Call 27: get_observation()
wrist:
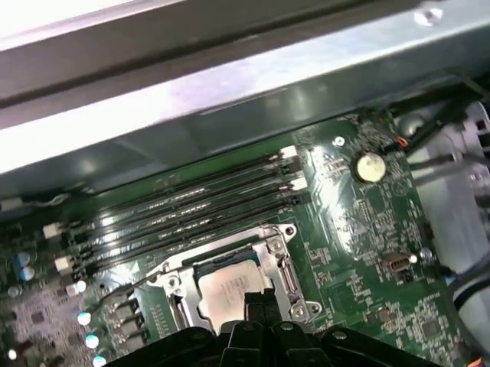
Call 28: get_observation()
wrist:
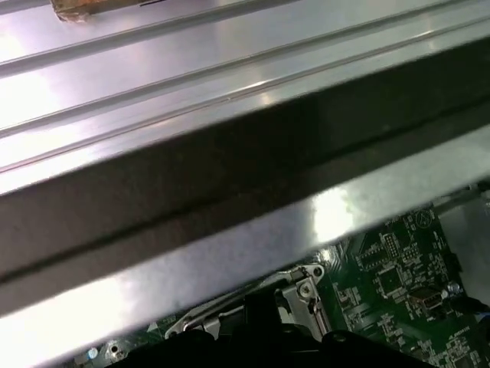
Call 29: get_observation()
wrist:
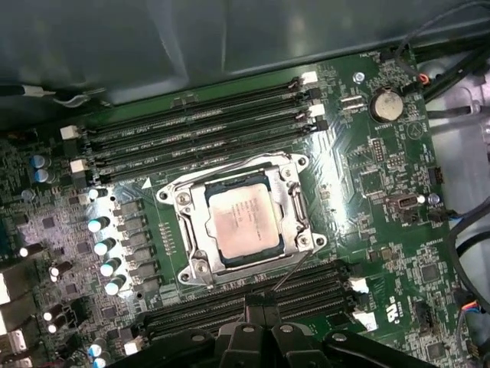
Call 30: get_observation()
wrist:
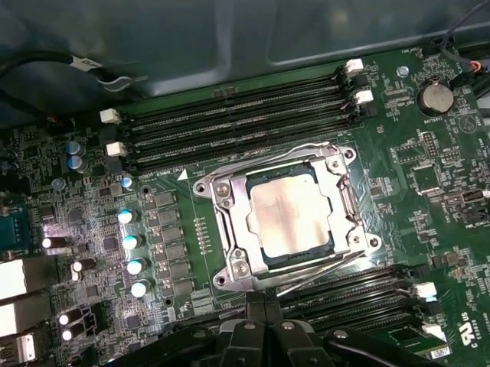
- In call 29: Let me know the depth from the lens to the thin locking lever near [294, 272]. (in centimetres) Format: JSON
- {"value_cm": 20.7}
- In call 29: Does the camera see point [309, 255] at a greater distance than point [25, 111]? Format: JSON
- {"value": true}
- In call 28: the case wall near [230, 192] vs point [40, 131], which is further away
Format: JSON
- {"value": "point [40, 131]"}
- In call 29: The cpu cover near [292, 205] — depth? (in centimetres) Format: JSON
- {"value_cm": 20.0}
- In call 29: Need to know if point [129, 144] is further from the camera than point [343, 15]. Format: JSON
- {"value": true}
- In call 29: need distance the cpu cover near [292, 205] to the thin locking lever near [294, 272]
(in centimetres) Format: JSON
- {"value_cm": 4.6}
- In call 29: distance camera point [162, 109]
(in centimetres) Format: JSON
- {"value_cm": 19.6}
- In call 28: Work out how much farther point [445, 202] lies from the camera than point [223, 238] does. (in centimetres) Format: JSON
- {"value_cm": 19.4}
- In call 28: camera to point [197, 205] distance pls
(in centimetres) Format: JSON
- {"value_cm": 3.4}
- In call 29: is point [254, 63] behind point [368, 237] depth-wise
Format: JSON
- {"value": false}
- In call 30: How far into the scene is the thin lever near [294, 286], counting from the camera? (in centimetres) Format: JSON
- {"value_cm": 17.5}
